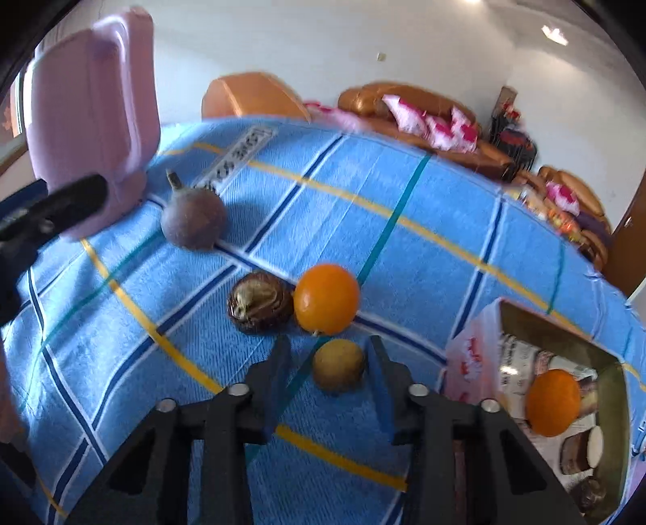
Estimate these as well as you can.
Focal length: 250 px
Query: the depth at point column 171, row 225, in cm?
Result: 14.1 centimeters
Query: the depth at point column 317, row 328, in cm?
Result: 12.6 centimeters
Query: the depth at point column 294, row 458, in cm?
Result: 9.0 centimeters
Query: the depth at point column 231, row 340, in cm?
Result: 12.8 centimeters
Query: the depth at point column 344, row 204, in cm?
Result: 17.8 centimeters
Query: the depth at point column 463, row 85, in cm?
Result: 204.5 centimeters
